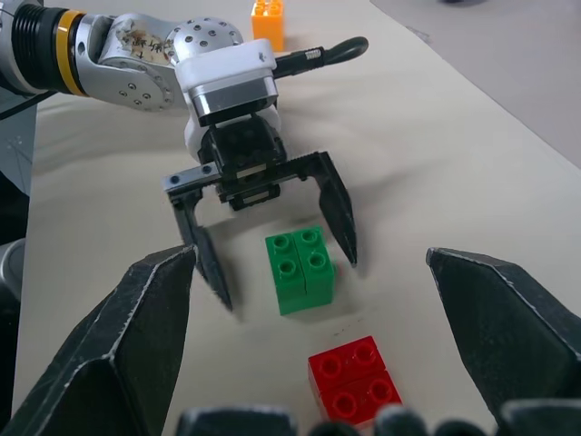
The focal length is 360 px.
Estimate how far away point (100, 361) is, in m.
0.056
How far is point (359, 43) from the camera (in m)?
0.208
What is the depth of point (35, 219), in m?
0.256
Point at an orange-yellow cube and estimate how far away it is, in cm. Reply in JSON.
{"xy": [267, 23], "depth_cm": 35.0}
